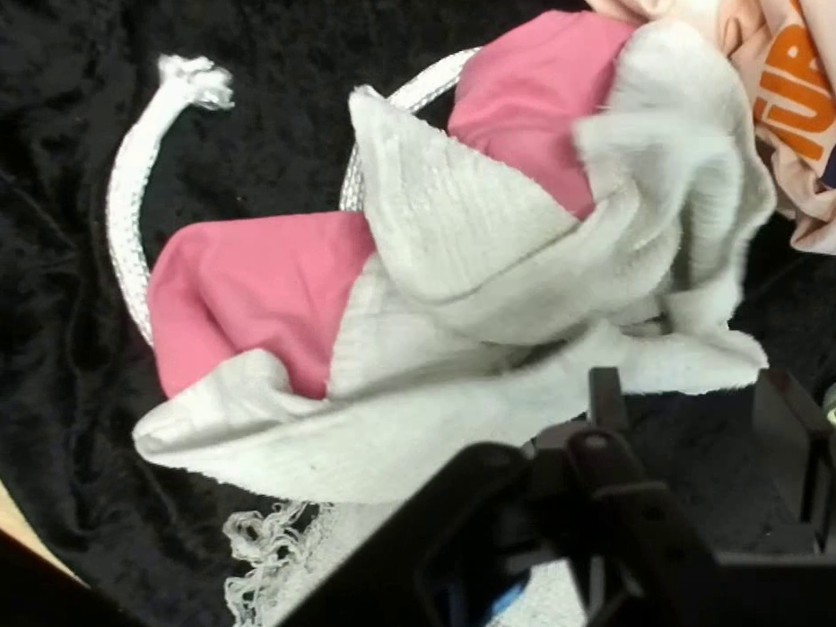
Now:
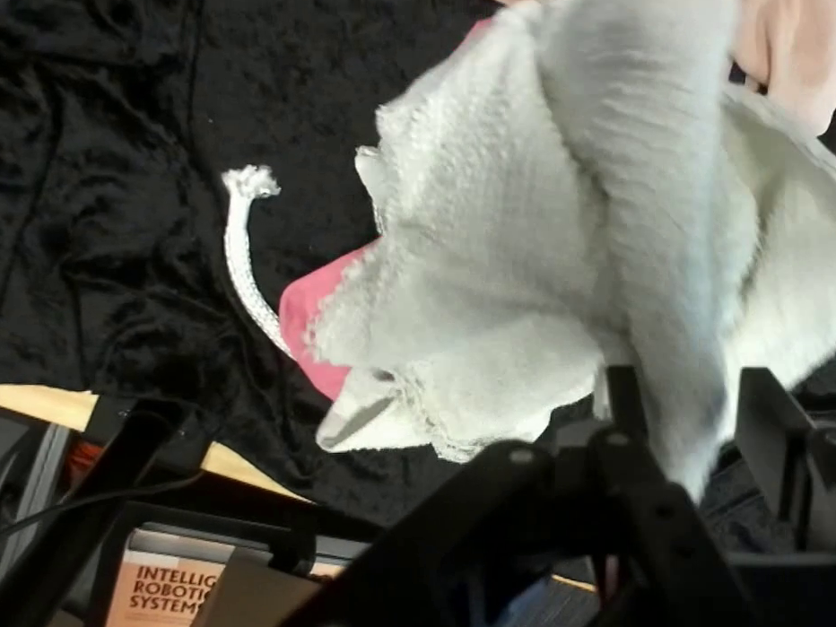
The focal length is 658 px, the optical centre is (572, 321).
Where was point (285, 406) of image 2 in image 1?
[101, 409]
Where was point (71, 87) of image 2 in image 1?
out of view
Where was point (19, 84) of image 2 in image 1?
out of view
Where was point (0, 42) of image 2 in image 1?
out of view
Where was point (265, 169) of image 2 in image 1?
[223, 74]
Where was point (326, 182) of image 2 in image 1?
[297, 125]
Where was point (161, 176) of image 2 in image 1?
[72, 27]
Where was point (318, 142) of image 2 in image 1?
[308, 71]
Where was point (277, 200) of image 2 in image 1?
[222, 121]
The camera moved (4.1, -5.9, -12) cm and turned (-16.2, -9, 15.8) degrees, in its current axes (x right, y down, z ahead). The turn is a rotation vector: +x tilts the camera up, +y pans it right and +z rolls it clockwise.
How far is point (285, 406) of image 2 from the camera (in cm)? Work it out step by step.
Match in image 1: (101, 409)
Lens distortion: small
Corrected for the turn = (101, 409) rotated by (16.2, 9, -15.8) degrees = (262, 323)
Disparity in y = 323 − 406 = -83 px
Pixels from centre = 323 − 321 = 2 px
Depth = (focal length × move down − pixels from centre × move ahead) / disparity = (658 × (-5.9) − 2 × (-12)) / (-83) = (-3882.2 − (-24)) / (-83) = -3858.2 / (-83) = 46.5 cm
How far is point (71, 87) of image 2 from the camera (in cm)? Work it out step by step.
Match in image 1: out of view, so can't triangulate
Depth by eye ≈ 36.7 cm
